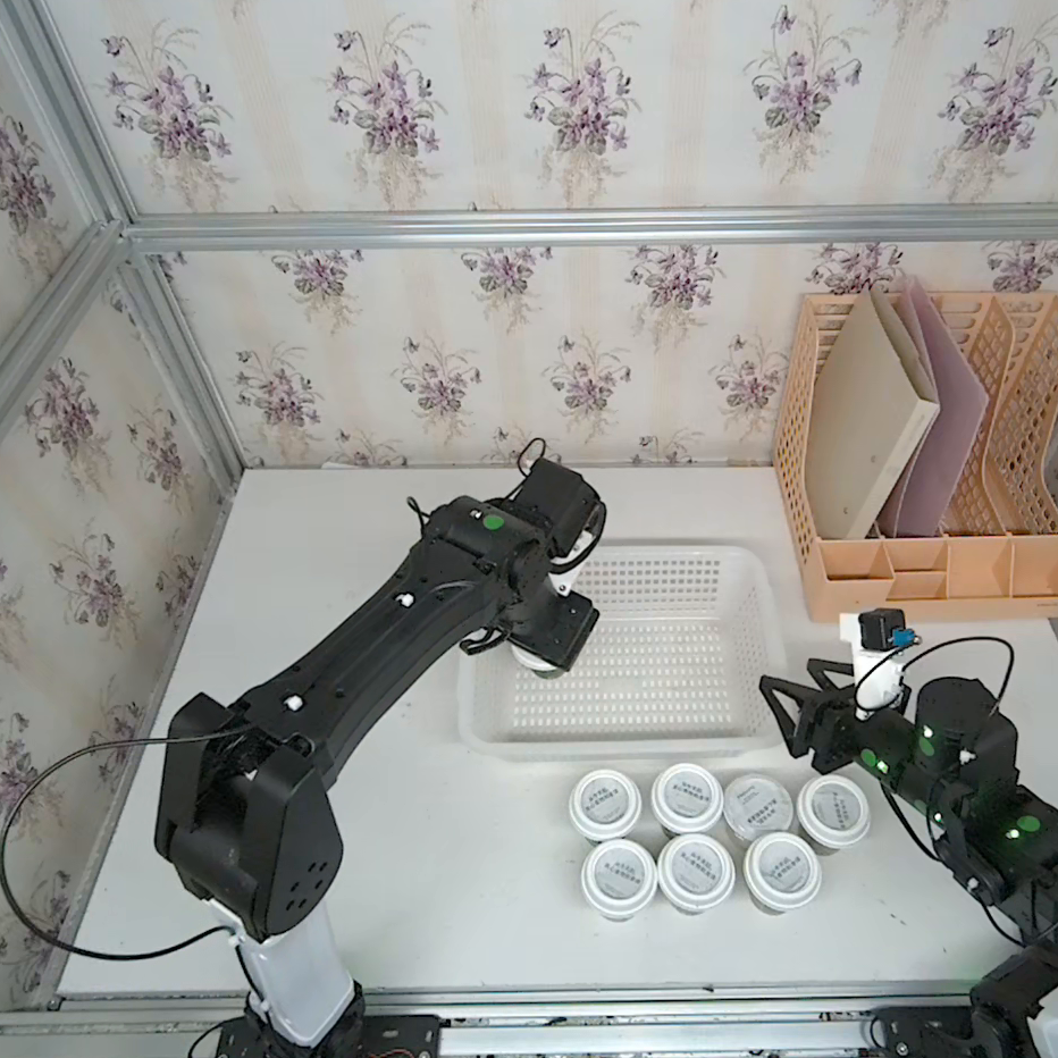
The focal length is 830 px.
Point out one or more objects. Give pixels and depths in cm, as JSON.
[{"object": "purple folder", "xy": [918, 496], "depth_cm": 105.4}, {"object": "beige folder", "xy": [874, 376], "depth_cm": 95.9}, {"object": "peach plastic file organizer", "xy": [914, 433], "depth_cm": 90.1}]
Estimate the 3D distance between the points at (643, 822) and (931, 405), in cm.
52.7
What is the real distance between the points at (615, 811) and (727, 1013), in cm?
20.8
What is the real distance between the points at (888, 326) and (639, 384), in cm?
34.9
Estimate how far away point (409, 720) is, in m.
0.972
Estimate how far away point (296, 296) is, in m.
1.069
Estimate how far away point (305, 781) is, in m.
0.440
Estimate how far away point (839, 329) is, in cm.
109.2
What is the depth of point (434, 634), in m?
0.544
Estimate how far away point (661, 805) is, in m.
0.827
